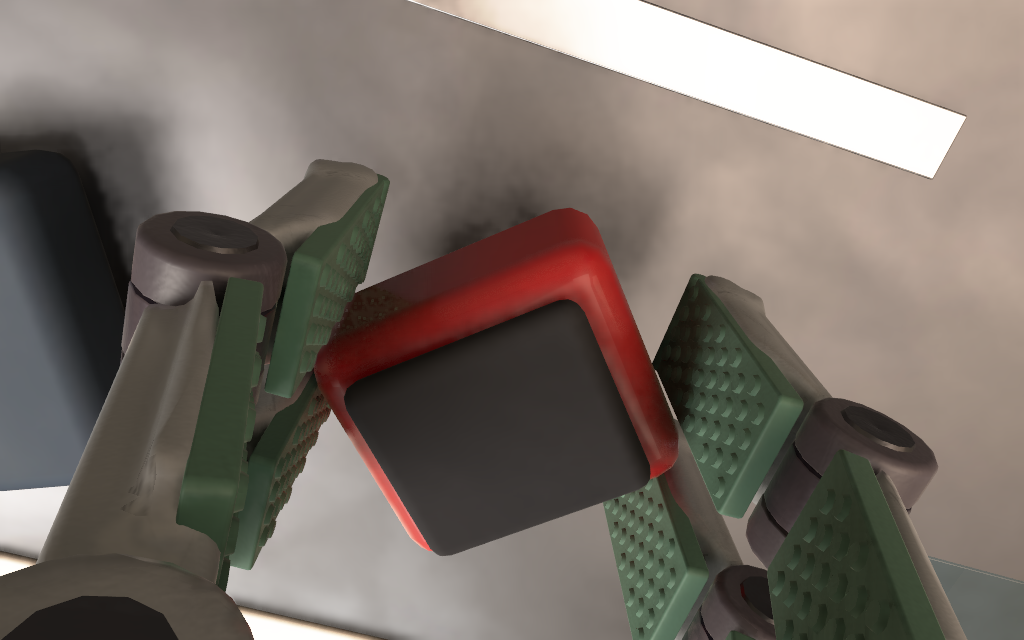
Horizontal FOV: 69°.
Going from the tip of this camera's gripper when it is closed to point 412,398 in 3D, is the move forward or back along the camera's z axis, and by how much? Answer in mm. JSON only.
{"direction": "back", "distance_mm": 21}

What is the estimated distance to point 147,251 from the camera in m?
0.077

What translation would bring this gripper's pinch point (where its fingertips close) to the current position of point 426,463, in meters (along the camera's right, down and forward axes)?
(-0.011, 0.010, -0.017)

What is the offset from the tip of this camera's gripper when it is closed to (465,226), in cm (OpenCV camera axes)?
(-0.9, -3.2, 3.5)

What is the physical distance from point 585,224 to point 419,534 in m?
0.059

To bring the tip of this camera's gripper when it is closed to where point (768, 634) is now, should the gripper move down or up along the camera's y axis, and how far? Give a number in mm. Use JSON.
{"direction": "down", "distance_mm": 30}

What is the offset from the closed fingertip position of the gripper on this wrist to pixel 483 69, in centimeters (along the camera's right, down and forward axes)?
(-0.4, -6.2, 2.2)

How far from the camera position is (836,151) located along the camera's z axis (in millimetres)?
157

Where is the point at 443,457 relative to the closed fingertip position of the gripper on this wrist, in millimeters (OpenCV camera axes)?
(-9, 9, -17)

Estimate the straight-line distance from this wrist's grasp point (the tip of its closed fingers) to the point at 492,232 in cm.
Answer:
4.7

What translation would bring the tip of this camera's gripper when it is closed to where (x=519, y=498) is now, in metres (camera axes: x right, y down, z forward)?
(0.003, 0.016, -0.014)

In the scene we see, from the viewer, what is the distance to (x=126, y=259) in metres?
0.166

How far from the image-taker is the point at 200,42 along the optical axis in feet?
0.486

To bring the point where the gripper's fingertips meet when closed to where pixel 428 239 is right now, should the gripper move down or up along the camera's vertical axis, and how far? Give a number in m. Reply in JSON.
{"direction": "up", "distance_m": 0.029}

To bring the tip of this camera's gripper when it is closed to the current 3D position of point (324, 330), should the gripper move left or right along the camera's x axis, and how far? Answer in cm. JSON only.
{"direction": "left", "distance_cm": 2.4}

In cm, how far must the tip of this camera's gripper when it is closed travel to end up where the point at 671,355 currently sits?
3.2

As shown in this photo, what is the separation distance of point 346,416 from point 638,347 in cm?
4.6

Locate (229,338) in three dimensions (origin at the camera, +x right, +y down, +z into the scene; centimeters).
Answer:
(-2.5, 0.2, 6.7)

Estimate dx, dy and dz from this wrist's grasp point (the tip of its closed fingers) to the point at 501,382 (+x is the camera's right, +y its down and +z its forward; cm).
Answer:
(0.0, -0.2, -2.2)

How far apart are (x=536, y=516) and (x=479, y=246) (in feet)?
0.148
